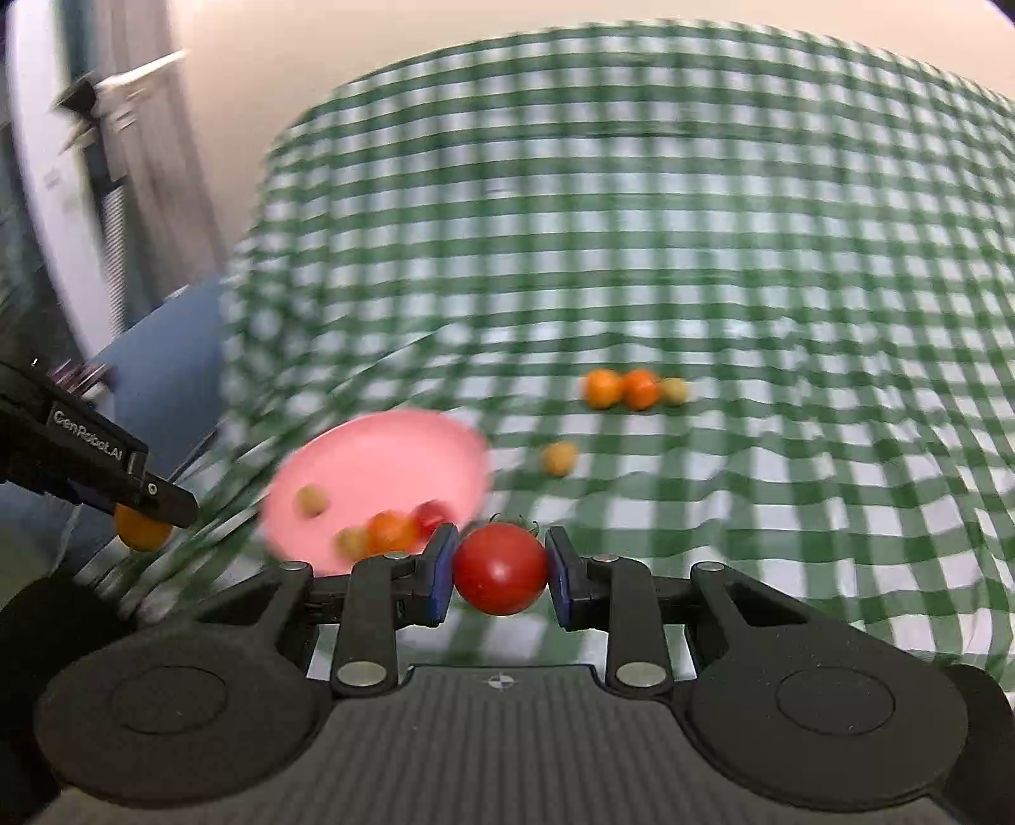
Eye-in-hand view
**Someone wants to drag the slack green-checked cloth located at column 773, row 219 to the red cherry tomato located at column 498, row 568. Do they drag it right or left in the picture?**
Left.

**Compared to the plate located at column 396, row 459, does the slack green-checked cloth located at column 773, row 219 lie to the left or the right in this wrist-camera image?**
Right.

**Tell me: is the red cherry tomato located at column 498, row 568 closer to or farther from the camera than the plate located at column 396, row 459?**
Closer.

